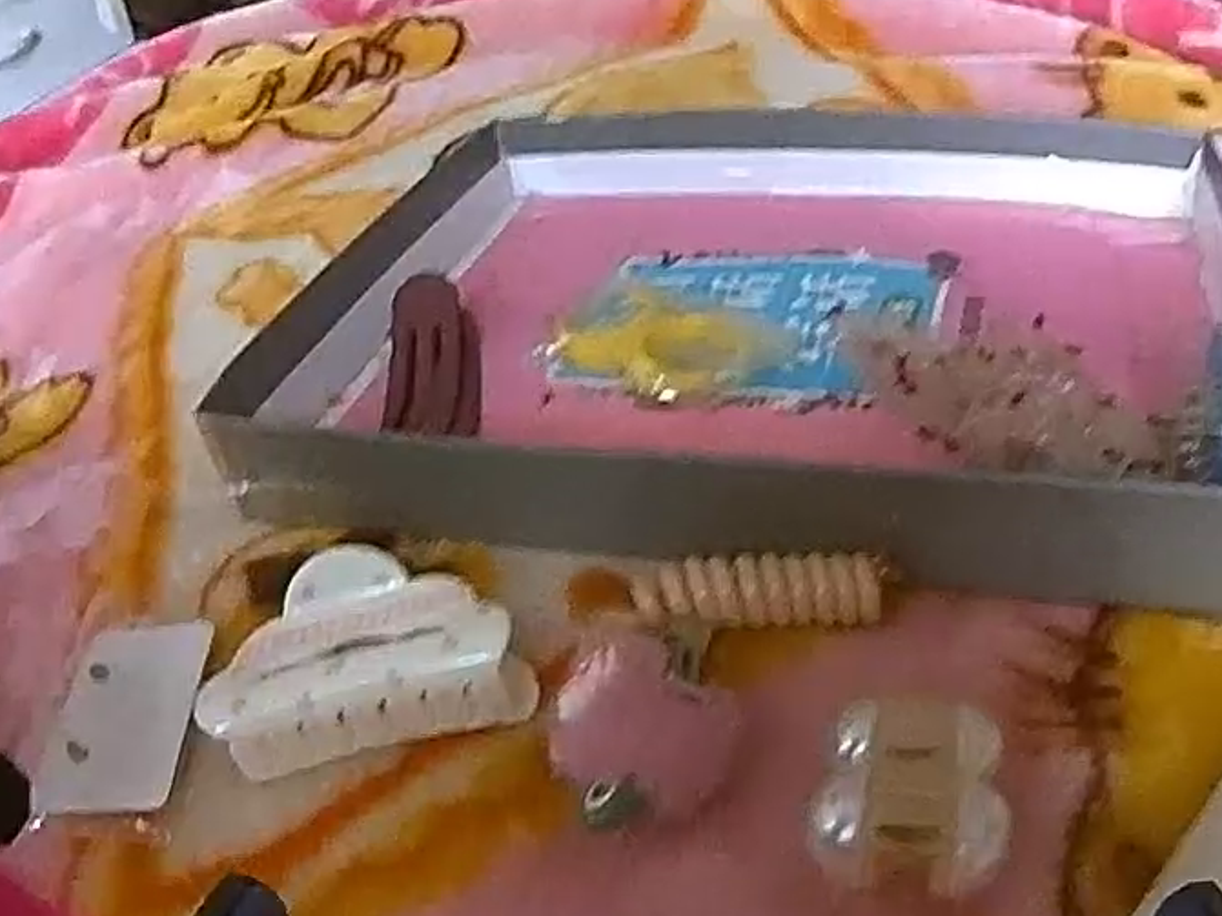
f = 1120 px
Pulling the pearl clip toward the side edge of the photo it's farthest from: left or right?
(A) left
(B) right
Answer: A
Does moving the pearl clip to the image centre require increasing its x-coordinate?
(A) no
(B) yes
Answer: A
